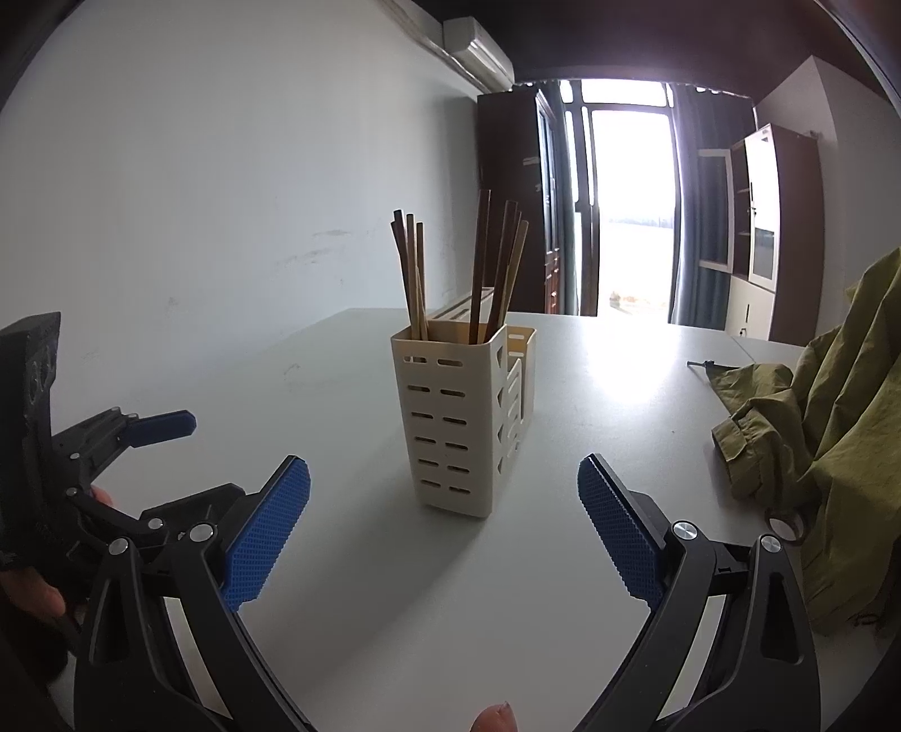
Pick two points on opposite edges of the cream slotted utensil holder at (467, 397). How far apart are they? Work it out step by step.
Actual span ~ 16.5 cm
Edge pixels: (458, 512), (463, 322)
Span in the image = sqrt((463 - 458)**2 + (512 - 322)**2) = 190 px
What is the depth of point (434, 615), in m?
0.201
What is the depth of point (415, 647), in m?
0.176
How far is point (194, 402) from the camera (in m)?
0.549
